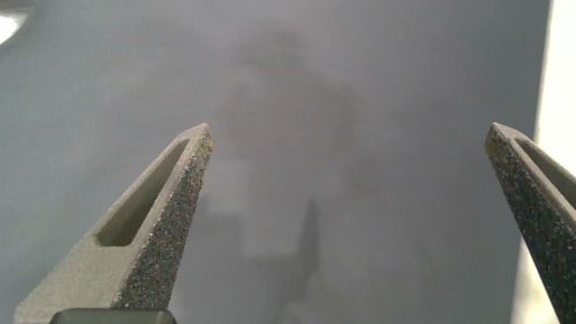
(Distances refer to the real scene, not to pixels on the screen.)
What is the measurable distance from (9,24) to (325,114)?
0.276m

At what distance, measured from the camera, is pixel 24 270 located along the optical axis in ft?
0.969

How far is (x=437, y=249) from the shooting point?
36.9cm

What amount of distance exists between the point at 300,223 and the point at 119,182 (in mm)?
160

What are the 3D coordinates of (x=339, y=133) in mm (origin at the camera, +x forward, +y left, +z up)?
(359, -52, 28)

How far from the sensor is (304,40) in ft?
1.187

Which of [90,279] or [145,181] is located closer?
[90,279]

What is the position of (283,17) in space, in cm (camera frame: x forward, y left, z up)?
(36.0, 0.4, 14.4)

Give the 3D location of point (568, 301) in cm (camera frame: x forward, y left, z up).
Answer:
(8.0, -6.5, -3.2)

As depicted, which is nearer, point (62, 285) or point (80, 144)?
point (62, 285)

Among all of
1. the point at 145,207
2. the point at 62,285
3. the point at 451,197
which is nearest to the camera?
the point at 62,285

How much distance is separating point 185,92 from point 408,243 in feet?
0.852

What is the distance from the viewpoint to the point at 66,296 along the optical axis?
7.2 cm

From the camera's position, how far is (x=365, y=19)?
1.243 ft

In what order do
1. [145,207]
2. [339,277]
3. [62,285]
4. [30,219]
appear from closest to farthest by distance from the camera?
1. [62,285]
2. [145,207]
3. [30,219]
4. [339,277]

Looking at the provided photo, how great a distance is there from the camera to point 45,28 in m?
0.315

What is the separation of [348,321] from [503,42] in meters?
0.364

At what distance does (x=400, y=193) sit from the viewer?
36.7 cm

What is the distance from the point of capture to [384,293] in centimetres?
35.3

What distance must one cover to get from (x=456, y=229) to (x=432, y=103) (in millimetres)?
137

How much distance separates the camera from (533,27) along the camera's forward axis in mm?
427

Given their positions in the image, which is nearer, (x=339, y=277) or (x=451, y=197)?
(x=339, y=277)

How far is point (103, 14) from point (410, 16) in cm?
30.5
